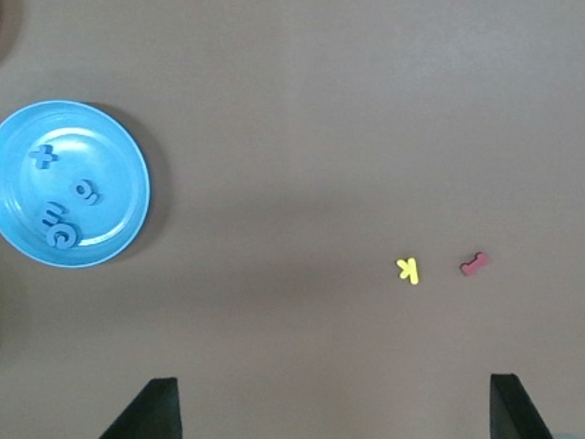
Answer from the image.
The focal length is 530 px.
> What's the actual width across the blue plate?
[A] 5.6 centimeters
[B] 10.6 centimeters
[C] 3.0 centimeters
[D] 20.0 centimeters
D
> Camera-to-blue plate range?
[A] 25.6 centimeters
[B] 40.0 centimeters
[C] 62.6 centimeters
C
